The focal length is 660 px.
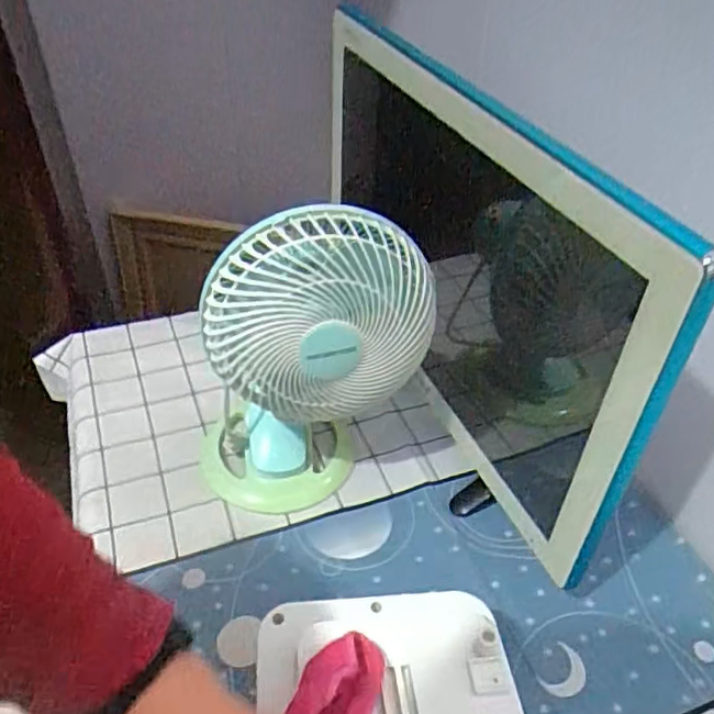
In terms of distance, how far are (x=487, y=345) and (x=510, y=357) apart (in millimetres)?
33

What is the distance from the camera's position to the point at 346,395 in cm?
61.5

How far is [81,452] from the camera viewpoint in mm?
827

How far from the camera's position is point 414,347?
0.601 metres

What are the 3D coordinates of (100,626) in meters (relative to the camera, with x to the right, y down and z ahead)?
(-0.139, 0.146, 0.360)

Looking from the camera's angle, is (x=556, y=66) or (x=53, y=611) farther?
(x=556, y=66)

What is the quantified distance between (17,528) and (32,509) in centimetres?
1.2

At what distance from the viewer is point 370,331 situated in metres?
0.577

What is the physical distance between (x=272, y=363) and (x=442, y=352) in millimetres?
337

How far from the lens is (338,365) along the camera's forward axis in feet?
1.930

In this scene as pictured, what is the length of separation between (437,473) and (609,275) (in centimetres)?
28.8

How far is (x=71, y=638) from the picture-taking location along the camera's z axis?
1.169ft

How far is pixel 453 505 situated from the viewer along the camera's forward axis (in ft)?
2.369

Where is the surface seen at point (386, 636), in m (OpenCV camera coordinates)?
(0.022, 0.212, 0.503)

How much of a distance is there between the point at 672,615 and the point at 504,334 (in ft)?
1.142

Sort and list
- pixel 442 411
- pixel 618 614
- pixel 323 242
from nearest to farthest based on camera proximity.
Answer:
pixel 323 242, pixel 618 614, pixel 442 411

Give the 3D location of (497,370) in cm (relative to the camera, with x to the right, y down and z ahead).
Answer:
(17.7, 1.7, 83.8)

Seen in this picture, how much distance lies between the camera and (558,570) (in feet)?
1.976

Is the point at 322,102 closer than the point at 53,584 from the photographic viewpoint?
No

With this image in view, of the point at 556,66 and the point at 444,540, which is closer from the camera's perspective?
the point at 444,540

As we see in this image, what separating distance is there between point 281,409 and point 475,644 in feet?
0.872

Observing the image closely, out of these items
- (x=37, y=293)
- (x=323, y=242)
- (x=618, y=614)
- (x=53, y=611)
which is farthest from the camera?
(x=37, y=293)

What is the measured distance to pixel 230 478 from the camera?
2.488ft
